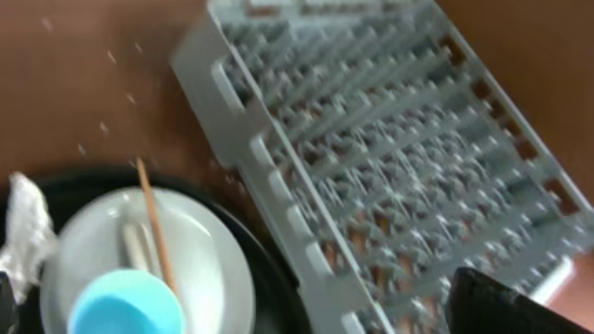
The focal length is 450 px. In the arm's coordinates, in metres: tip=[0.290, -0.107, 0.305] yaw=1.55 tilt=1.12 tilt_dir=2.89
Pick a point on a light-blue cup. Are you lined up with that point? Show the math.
Light-blue cup: pixel (125, 329)
Spot straight below the gripper: below the image
Error right in the image ~ 0.035 m
Error up in the image ~ 0.042 m
Image right, in the arm's axes = (cos(yaw), sin(yaw)) = (cos(1.55), sin(1.55)) = (0.021, 1.000)
Image up, in the arm's axes = (-sin(yaw), cos(yaw)) = (-1.000, 0.021)
Move = error right * image right + error up * image up = 0.035 * (0.021, 1.000) + 0.042 * (-1.000, 0.021) = (-0.041, 0.036) m
New position = tip + move = (0.290, -0.107) + (-0.041, 0.036) = (0.249, -0.071) m
Distance to move = sqrt((-0.041)**2 + 0.036**2) = 0.055 m
Lined up (within 0.02 m)? 0.055 >= 0.02, so no
